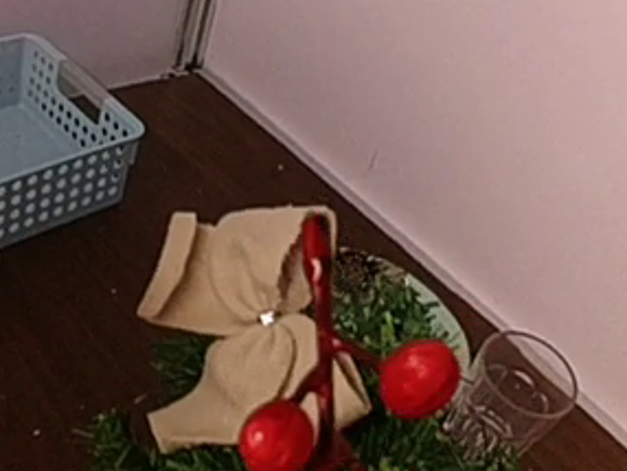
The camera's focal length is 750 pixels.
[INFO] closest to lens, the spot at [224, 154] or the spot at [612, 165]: spot at [612, 165]
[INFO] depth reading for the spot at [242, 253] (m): 0.26
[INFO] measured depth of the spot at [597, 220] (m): 0.63
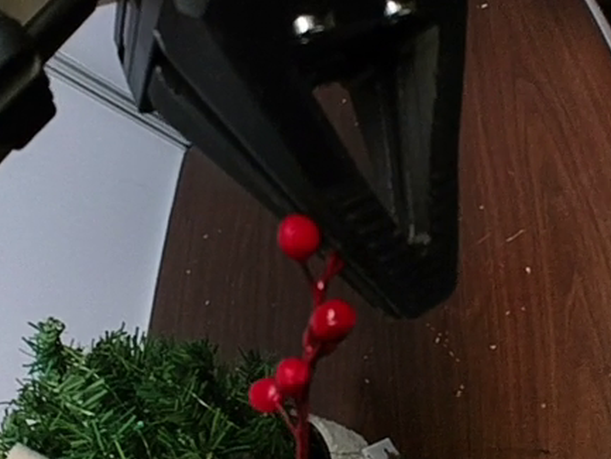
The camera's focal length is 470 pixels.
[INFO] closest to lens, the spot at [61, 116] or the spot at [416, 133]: spot at [416, 133]
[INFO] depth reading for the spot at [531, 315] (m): 0.32
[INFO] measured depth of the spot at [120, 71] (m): 0.78
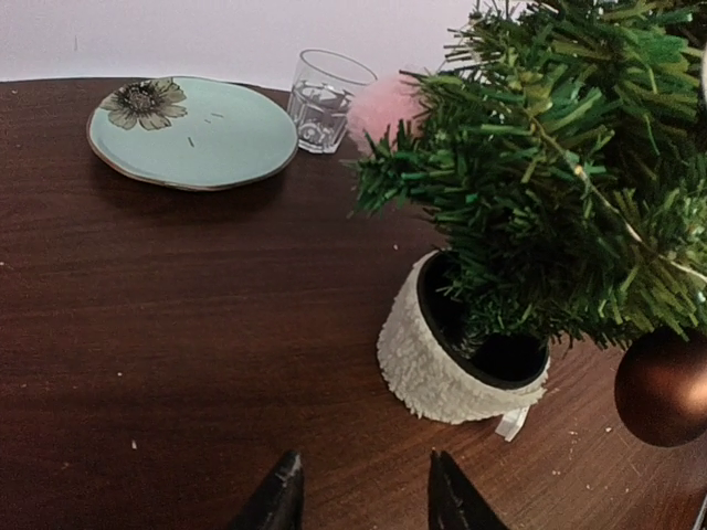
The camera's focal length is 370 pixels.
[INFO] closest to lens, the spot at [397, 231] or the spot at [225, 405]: spot at [225, 405]
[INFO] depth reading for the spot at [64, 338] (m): 0.16
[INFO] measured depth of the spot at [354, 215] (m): 0.33
